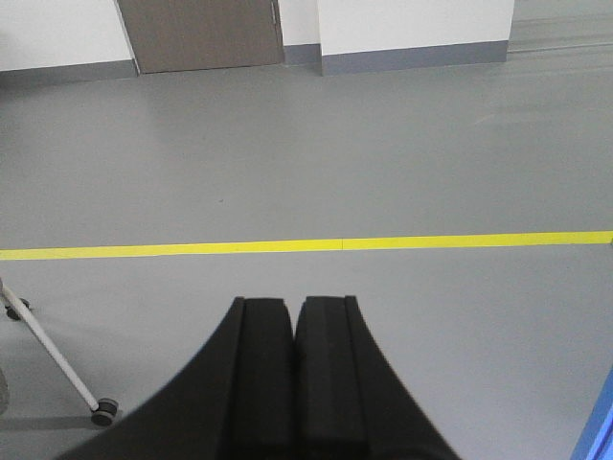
Query: how far behind the cart leg at <54, 355>, depth-wise, is the brown door at <202, 34> in feet? Roughly is fine. Format: JSON
Result: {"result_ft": 6}
Query: distance from camera to the point at <261, 259> in feet? Roughly is fine. Format: JSON
Result: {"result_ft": 5}
Query: Report the point-to-point distance between the cart leg at <54, 355> and the brown door at <202, 34>. (Unit: feet) Roughly is fine. Format: JSON
Result: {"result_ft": 8}
Query: Distance of the point at <549, 209> from the lens in feet? Roughly is fine. Format: JSON
Result: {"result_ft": 5}
